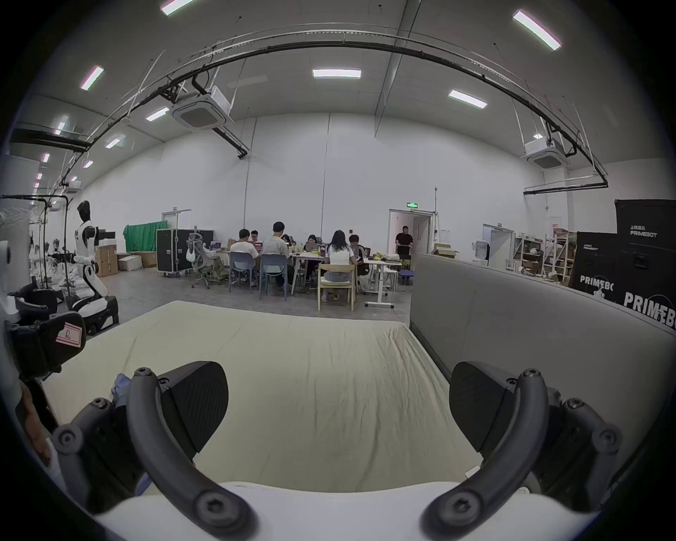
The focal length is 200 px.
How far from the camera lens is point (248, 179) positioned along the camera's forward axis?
570.0 centimetres

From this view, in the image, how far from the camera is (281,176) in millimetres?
5699

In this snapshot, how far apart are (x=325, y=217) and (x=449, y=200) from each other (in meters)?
4.150

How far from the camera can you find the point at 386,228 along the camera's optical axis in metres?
5.948

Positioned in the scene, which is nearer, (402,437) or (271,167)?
(402,437)

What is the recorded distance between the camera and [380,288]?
3.249 meters

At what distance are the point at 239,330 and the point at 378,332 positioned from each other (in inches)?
34.33

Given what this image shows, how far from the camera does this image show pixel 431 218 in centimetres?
592.1

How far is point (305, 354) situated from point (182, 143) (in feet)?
30.812

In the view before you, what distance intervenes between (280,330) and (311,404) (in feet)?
2.094

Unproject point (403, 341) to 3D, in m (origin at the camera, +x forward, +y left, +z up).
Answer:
(1.096, -0.388, -0.417)

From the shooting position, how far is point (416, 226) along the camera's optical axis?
643.2 cm

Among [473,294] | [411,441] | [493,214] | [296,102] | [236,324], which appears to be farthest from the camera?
[493,214]

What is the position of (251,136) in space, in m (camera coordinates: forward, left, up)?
(5.454, 2.936, 4.600)

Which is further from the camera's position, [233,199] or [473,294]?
[233,199]

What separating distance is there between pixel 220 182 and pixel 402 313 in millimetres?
6804

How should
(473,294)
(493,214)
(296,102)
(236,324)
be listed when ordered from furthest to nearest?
(493,214) > (296,102) > (236,324) > (473,294)

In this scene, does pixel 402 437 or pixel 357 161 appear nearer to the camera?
pixel 402 437

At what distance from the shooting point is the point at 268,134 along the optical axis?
5.457 m

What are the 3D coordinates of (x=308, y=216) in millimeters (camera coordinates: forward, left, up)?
(5891, 884, 1643)

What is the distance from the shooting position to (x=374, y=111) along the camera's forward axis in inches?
202.24

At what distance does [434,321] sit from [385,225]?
5336 millimetres

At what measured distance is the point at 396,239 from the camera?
605.7 centimetres
